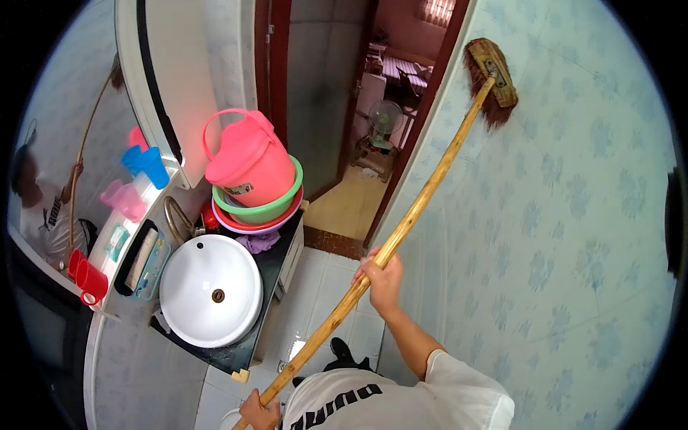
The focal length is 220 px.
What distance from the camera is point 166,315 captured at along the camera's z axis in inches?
22.67

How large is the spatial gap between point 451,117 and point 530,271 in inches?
23.33

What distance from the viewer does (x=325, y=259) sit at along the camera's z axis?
176.9 cm

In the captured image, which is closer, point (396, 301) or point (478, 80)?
point (396, 301)

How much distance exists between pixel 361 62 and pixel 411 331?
145.4 centimetres

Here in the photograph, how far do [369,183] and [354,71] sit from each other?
108.0 centimetres

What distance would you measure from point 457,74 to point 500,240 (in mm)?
569

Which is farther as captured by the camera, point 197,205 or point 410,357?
point 197,205

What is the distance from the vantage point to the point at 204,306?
73.4 cm

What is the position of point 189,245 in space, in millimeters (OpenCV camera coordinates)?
(-665, 97, 764)

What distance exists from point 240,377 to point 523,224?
100.9 cm

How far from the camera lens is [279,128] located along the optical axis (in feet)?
3.589

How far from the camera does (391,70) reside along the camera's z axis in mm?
3299

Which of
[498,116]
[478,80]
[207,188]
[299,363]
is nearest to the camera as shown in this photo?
[299,363]

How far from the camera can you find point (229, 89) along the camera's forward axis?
0.721 meters

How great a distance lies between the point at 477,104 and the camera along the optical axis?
0.428 metres

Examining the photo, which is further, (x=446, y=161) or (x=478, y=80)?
(x=478, y=80)

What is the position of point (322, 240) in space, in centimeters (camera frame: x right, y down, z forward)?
(-18.8, 14.2, 178.8)

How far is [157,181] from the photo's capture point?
501mm

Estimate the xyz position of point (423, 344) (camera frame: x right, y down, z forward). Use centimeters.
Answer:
(15.6, 24.7, 37.9)

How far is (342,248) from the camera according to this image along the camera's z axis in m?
1.889

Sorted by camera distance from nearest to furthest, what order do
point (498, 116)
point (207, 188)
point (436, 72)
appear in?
point (498, 116)
point (436, 72)
point (207, 188)

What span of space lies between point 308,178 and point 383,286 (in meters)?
1.314
